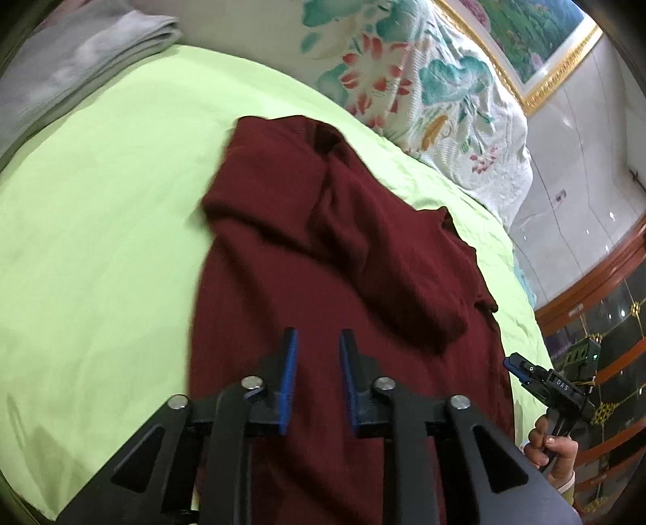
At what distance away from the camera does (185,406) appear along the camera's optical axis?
6.3cm

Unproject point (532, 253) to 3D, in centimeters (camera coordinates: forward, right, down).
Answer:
(130.2, 155.1, -13.3)

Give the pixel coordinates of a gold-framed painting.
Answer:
(521, 45)

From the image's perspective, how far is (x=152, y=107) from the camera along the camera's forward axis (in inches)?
7.88

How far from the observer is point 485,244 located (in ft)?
1.988

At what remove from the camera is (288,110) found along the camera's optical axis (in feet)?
1.109

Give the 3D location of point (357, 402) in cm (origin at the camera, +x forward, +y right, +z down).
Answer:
(7.2, 1.3, 4.3)

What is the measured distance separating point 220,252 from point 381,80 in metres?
0.493

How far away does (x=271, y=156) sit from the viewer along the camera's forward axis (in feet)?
0.793

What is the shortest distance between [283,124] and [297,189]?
0.099m

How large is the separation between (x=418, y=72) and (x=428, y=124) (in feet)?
0.484

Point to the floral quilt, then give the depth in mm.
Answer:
[404, 73], 381 mm

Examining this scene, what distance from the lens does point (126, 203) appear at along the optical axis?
148 mm

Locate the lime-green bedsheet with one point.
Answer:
(101,210)

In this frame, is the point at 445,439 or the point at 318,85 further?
the point at 318,85

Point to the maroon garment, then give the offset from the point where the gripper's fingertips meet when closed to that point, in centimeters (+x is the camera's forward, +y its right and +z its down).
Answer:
[323, 250], offset (9.5, 0.5, -5.3)

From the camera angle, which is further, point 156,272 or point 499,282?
point 499,282

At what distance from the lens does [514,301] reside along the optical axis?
0.532m

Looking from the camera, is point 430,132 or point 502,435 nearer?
point 502,435

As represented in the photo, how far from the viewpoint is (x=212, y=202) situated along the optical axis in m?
0.182
